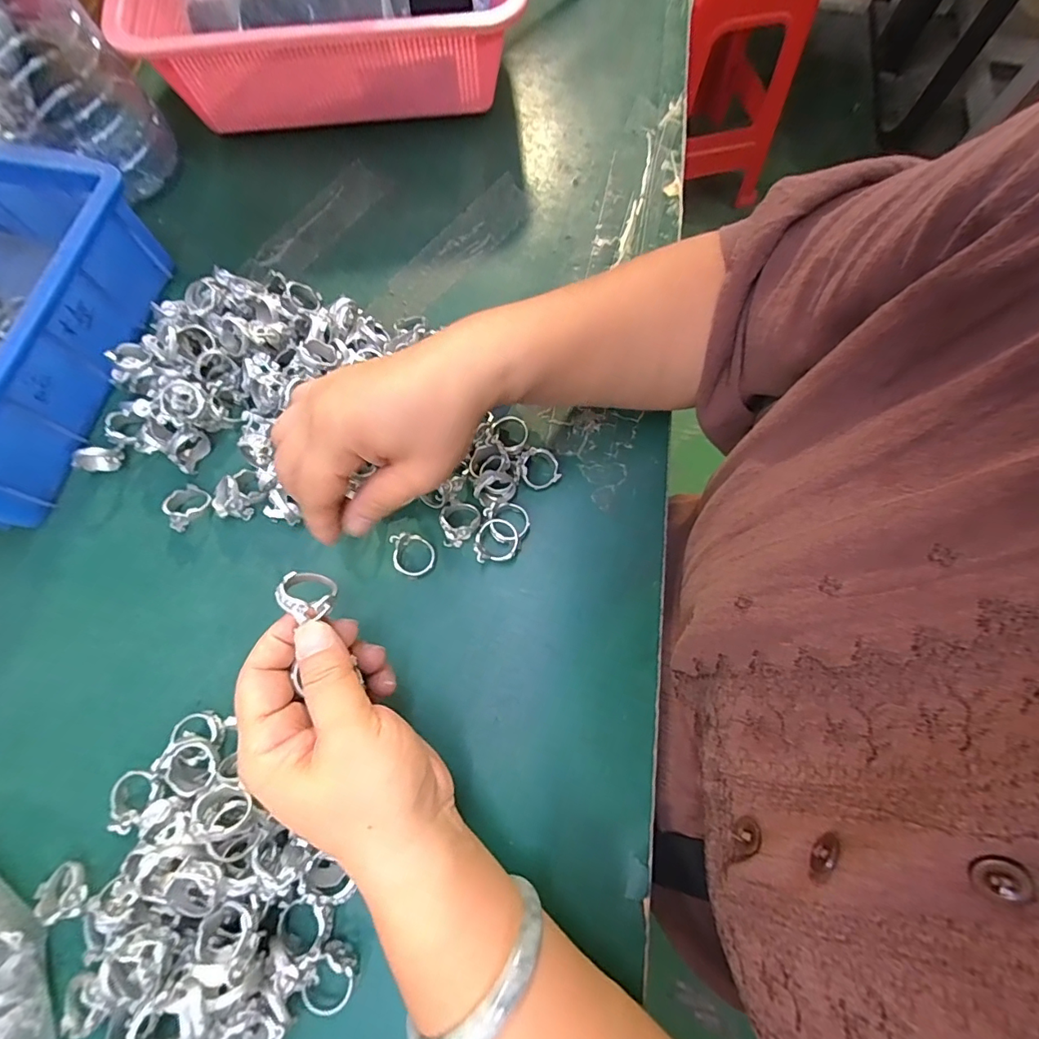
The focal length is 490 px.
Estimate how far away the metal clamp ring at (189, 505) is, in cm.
30.9
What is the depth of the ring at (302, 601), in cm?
22.1
